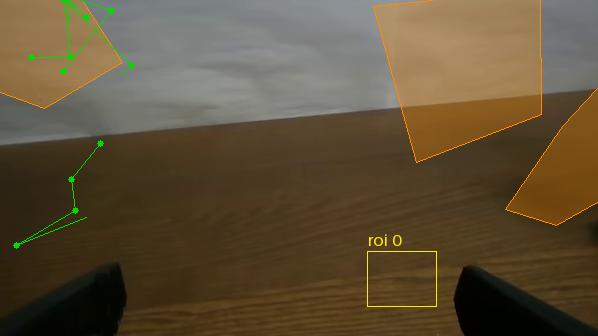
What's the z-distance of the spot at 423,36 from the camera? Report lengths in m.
0.606m.
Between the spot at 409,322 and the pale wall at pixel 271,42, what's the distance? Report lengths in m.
0.469m.
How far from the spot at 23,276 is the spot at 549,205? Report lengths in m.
0.558m.
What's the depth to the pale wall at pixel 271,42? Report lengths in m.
0.575m.
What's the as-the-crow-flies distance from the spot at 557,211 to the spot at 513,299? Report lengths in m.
0.390m.
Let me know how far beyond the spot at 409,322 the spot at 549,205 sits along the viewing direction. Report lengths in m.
0.116m.
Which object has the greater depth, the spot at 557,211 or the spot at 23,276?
The spot at 557,211.
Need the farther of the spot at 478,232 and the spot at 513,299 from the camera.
The spot at 478,232.
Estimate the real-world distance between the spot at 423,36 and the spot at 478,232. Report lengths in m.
0.388m.
